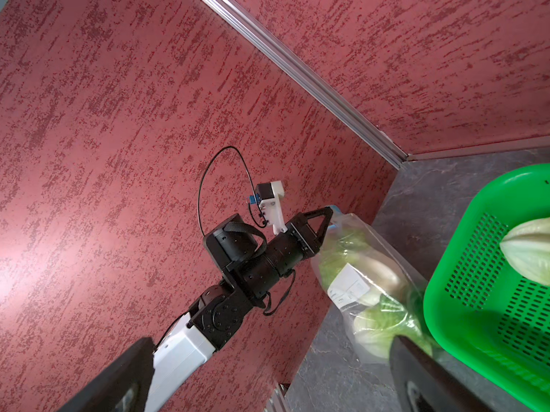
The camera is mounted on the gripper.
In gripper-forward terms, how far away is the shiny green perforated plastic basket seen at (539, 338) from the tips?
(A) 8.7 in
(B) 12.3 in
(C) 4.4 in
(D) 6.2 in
D
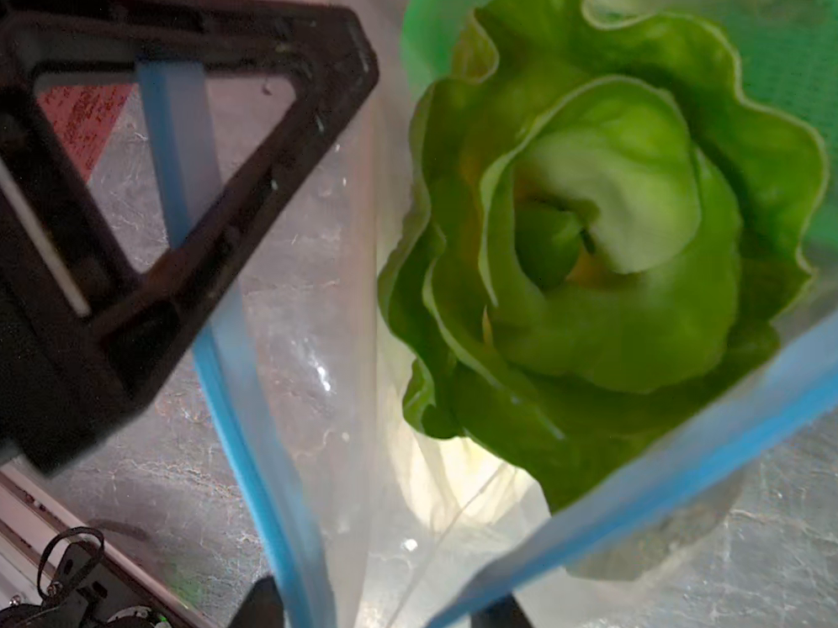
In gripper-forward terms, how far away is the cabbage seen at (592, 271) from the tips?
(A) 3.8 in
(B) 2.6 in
B
